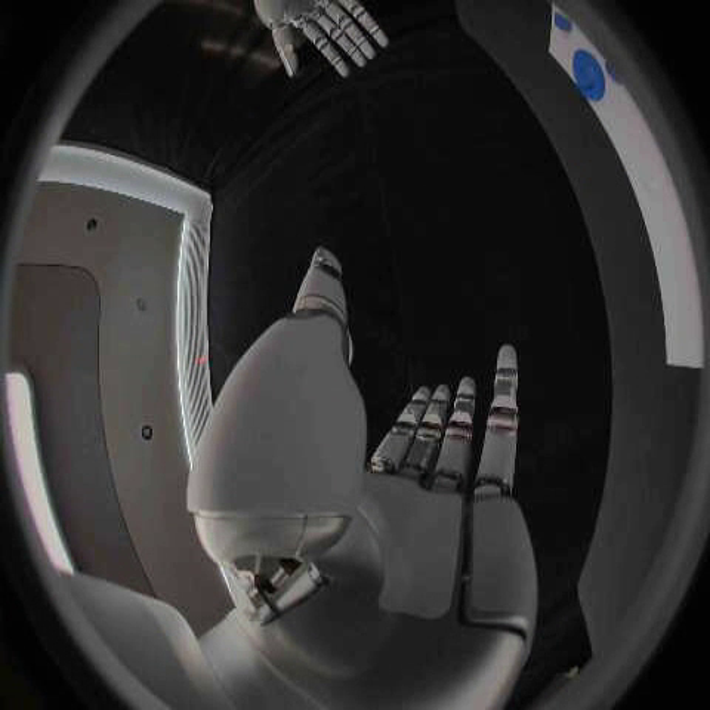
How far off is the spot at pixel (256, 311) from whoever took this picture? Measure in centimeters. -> 92.7 centimeters, roughly.
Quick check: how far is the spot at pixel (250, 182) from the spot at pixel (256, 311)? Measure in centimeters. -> Roughly 74.5 centimeters in a straight line.
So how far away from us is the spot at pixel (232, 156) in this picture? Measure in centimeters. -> Looks like 106.3 centimeters.
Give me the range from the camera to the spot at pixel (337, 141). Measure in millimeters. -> Roughly 728 millimeters.
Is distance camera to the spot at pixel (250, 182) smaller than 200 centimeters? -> yes
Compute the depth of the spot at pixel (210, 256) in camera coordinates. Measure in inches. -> Around 47.1 inches.
